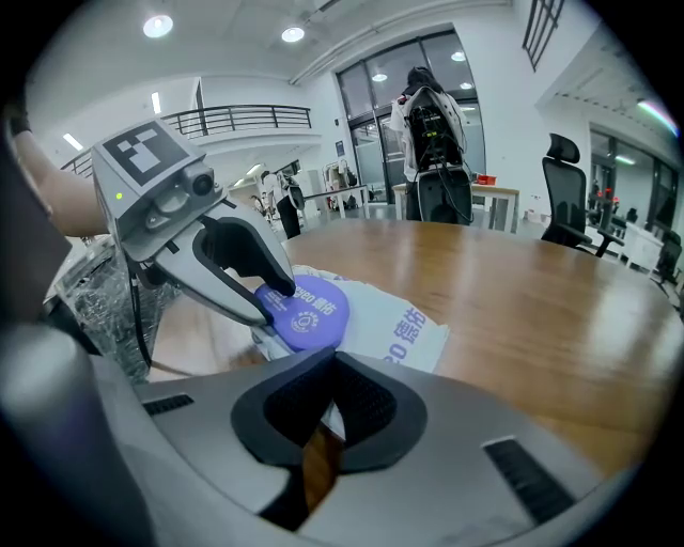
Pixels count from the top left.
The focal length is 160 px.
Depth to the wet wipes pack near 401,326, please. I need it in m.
It's about 0.118 metres away.

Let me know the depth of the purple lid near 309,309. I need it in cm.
Close to 13.7 centimetres.

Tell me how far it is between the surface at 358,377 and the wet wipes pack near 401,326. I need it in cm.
Somewhere around 5.8 centimetres.

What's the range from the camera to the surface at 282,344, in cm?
Somewhere near 12.3 centimetres.

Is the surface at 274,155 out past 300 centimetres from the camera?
Yes

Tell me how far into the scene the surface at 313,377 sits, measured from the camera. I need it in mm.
I'd estimate 81 millimetres.

